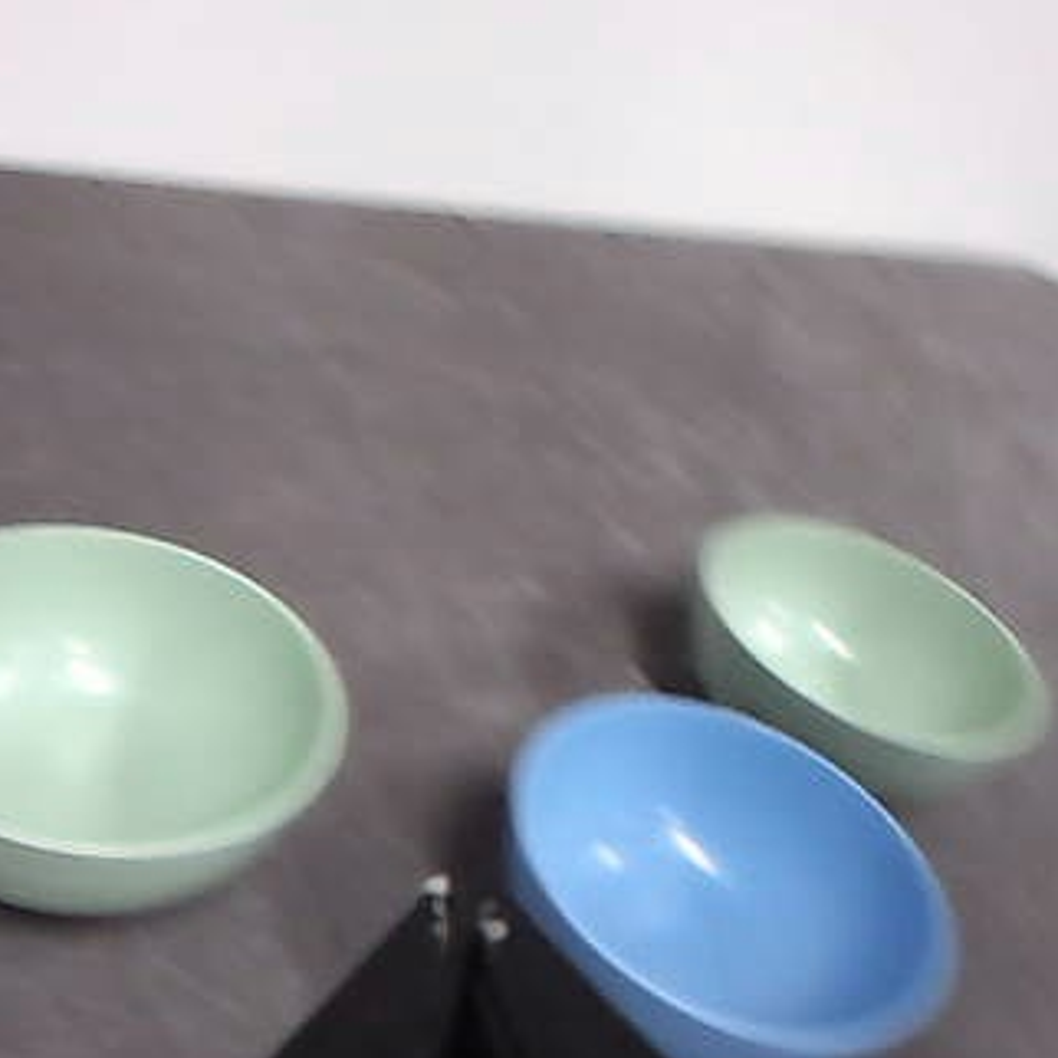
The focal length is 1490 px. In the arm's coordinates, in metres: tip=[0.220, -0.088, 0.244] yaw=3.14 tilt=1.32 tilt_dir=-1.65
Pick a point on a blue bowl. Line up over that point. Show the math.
Blue bowl: at (727, 885)
Spot straight below the gripper: below the picture
Error right in the picture: about 0.156 m
Error up in the picture: about 0.261 m
Picture right, in the arm's axes = (cos(yaw), sin(yaw)) = (cos(3.14), sin(3.14)) = (-1.000, 0.002)
Picture up, in the arm's axes = (-sin(yaw), cos(yaw)) = (-0.002, -1.000)
Move = error right * picture right + error up * picture up = 0.156 * (-1.000, 0.002) + 0.261 * (-0.002, -1.000) = (-0.157, -0.261) m
New position = tip + move = (0.220, -0.088) + (-0.157, -0.261) = (0.063, -0.349) m
Distance to move = sqrt((-0.157)^2 + (-0.261)^2) = 0.305 m
Lined up to begin with (within 0.02 m)? 0.305 >= 0.02, so no
